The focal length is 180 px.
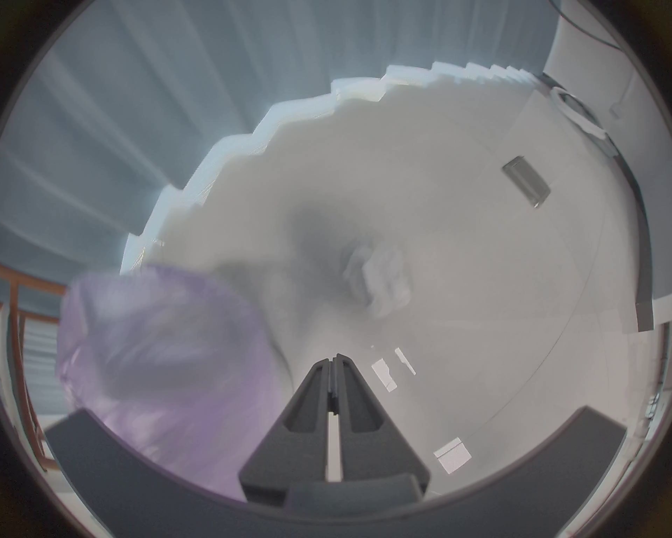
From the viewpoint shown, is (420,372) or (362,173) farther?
(362,173)

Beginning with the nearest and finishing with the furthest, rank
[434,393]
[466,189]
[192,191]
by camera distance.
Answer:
[434,393] < [466,189] < [192,191]

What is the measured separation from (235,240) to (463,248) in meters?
0.411

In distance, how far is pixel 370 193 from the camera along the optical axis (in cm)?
30.4

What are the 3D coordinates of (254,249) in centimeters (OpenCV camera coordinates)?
(-14.7, -3.6, 31.3)

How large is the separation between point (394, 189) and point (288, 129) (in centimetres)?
32.3

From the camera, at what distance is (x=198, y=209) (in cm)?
36.9

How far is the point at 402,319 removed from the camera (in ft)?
0.811

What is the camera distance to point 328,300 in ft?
0.889

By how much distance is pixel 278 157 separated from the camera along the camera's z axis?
1.193 ft

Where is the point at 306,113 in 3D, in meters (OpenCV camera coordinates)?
(-0.078, -0.424, 0.396)

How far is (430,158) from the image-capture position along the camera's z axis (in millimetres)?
306

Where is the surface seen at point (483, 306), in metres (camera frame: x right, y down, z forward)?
(0.229, 0.057, 0.229)

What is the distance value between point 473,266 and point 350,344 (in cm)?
22.8

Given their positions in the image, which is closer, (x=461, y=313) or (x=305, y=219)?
(x=461, y=313)

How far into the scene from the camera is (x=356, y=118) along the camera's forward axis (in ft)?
1.188

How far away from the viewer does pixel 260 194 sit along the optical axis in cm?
34.3

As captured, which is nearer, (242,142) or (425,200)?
(425,200)

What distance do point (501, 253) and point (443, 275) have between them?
12.5 centimetres

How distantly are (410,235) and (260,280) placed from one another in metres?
0.259

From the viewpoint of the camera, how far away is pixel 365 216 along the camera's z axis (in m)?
0.295

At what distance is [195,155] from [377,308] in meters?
0.552

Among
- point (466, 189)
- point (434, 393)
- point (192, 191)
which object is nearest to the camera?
point (434, 393)
